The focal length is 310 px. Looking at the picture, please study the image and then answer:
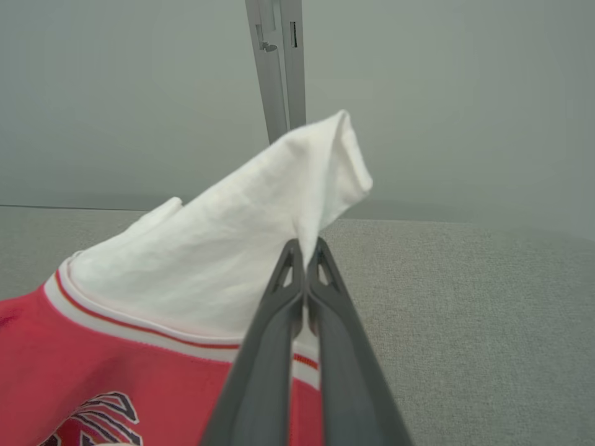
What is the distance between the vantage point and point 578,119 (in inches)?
19.30

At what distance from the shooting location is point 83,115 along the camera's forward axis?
0.590m

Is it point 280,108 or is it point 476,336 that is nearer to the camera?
point 476,336

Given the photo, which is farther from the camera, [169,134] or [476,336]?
[169,134]

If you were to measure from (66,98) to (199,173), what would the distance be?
28.4 cm

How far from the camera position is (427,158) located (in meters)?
0.587

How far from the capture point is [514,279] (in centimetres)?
32.4

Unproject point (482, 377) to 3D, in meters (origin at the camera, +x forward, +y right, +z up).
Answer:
(0.257, 0.158, -0.132)

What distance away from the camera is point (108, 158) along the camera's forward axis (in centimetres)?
66.9

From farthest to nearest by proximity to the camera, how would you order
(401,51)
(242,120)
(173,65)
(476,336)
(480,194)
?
(480,194), (242,120), (173,65), (401,51), (476,336)

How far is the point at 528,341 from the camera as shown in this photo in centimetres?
27.7

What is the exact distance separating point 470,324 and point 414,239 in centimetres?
11.5

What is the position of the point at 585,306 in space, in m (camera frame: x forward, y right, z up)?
(0.302, 0.293, -0.085)

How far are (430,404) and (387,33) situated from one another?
1.519 feet

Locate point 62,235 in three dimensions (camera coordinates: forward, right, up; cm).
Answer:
(39.6, -31.6, -1.7)

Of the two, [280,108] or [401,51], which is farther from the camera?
[280,108]

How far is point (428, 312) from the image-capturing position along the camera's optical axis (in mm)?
298

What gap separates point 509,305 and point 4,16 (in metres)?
0.825

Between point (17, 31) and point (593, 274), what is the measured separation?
2.951 ft

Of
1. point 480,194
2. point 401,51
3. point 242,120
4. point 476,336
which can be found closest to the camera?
point 476,336

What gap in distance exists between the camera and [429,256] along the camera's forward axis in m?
0.349

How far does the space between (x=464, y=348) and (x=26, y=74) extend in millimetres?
804

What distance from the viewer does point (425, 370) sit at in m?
0.262
